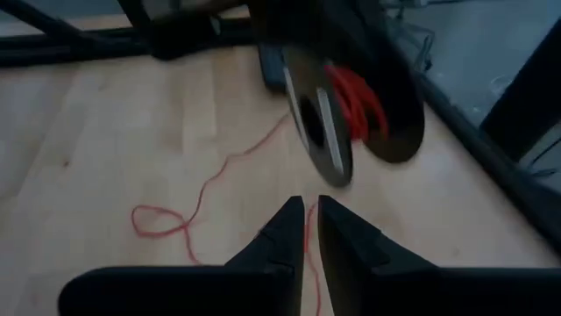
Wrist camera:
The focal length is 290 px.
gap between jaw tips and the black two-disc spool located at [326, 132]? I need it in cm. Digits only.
3.3
